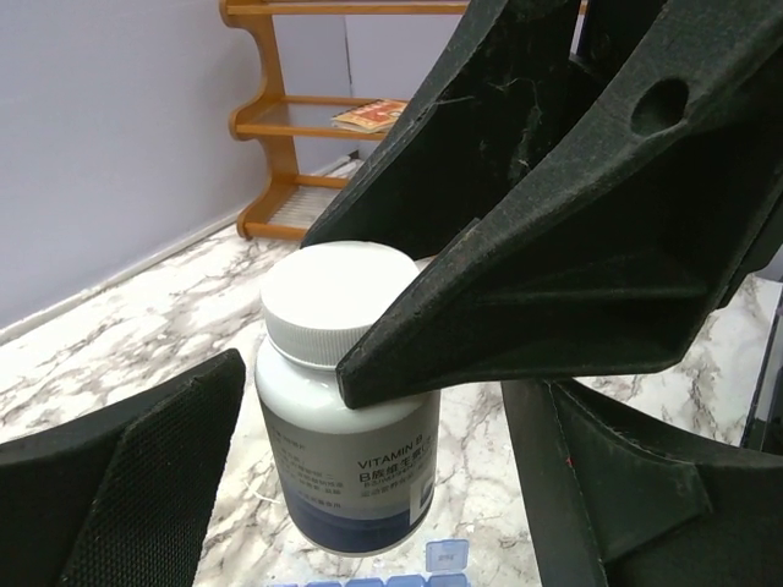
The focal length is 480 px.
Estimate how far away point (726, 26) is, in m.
0.067
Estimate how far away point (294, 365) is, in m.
0.112
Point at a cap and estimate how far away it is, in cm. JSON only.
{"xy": [327, 292], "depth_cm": 11.0}
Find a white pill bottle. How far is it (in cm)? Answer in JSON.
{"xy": [355, 467], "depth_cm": 11.9}
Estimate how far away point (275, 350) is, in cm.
11.8
